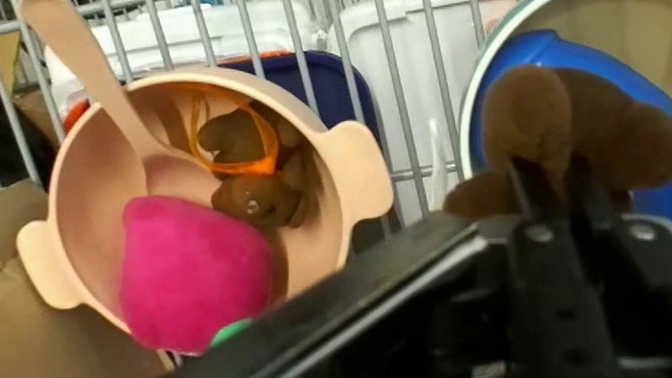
Give me the range from the camera to the spot at (512, 131). Roughly is fine. Answer: 16 cm
Give me the range from the camera to the spot at (636, 247). Roughly is fine. Answer: 12 cm
Give me the range from the camera to the spot at (85, 360). Roughly is fine. Answer: 33 cm
Give me the range from the camera to the spot at (571, 303). Roughly is fine. Answer: 10 cm
Give me the range from the camera to the spot at (162, 154). Roughly is fine. Answer: 30 cm
Give me the range from the camera to the spot at (374, 309). Roughly is fine. Answer: 10 cm
Compute the depth of the spot at (540, 257) in camera coordinates. Roughly is fine. Answer: 11 cm
